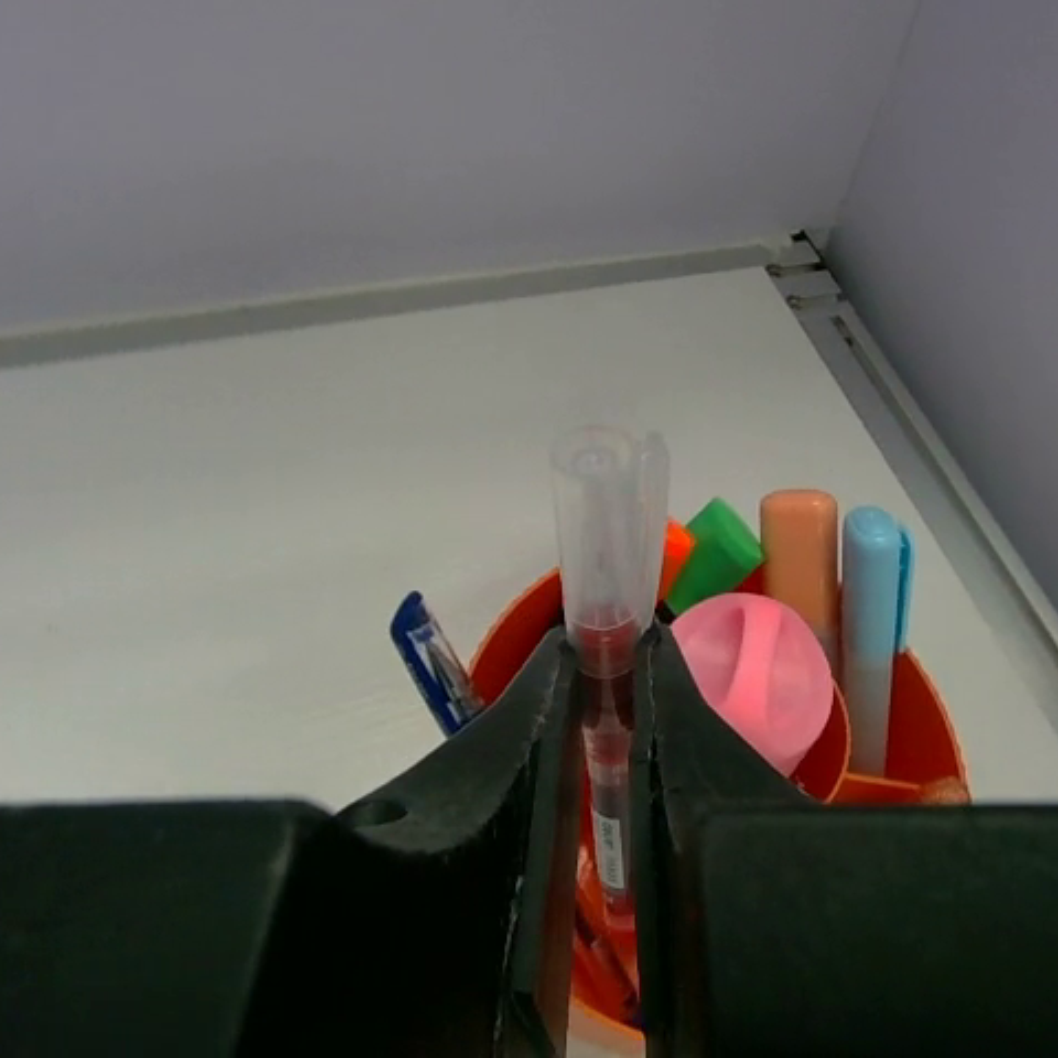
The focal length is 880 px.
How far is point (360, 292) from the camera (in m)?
0.475
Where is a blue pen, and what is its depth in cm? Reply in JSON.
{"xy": [428, 653], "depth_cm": 22.4}
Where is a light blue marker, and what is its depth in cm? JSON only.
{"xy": [873, 607], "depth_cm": 25.2}
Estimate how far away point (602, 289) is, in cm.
49.2
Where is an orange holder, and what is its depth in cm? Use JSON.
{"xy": [918, 715], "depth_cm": 26.8}
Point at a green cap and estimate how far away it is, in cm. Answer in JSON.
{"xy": [719, 545], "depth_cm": 26.3}
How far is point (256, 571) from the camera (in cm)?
35.9
